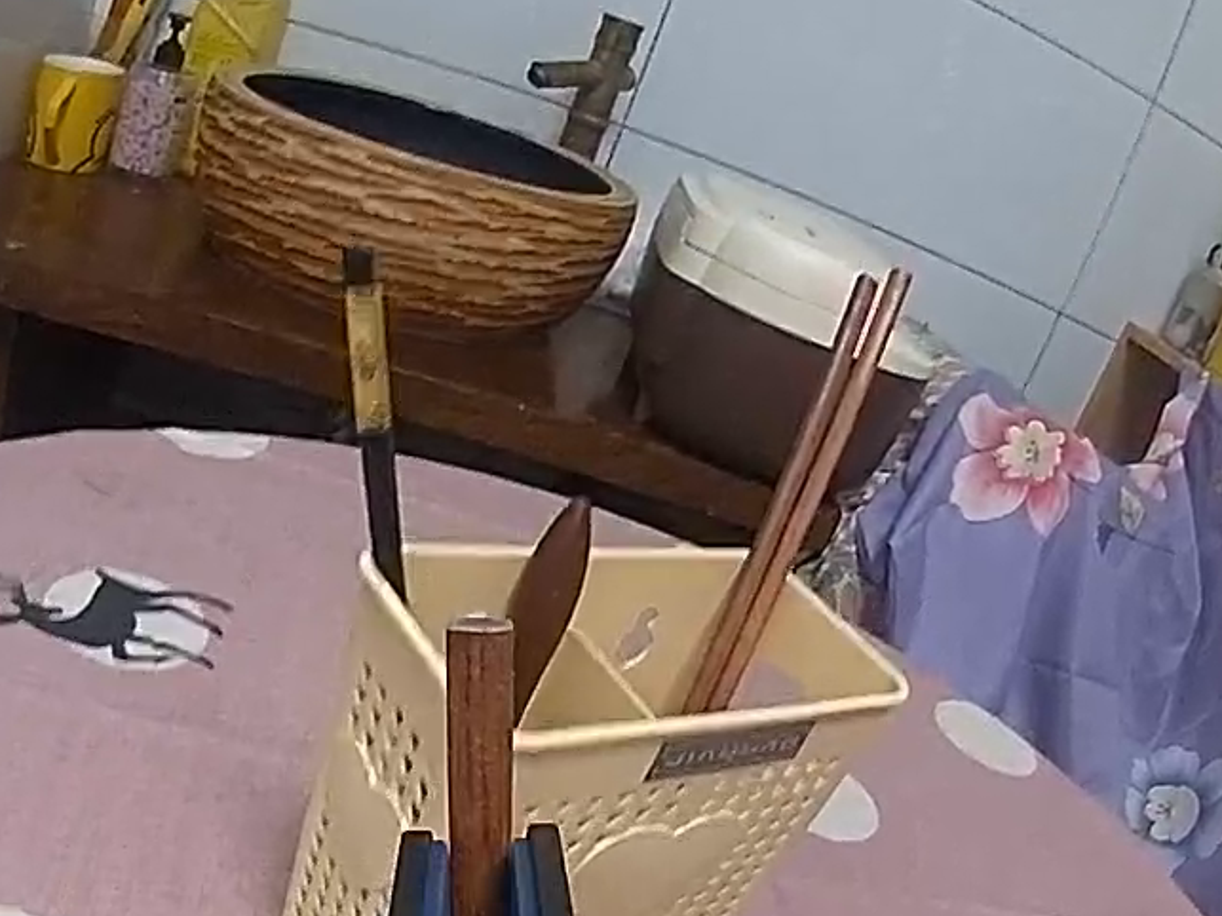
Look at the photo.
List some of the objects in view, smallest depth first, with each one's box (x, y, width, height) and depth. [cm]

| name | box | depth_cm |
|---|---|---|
| black chopstick | [342, 247, 67, 354] | 24.7 |
| wooden spoon | [506, 498, 87, 218] | 29.3 |
| brown rice cooker | [633, 173, 327, 321] | 80.5 |
| woven round sink | [196, 72, 441, 261] | 83.1 |
| yellow cup | [25, 53, 100, 120] | 99.8 |

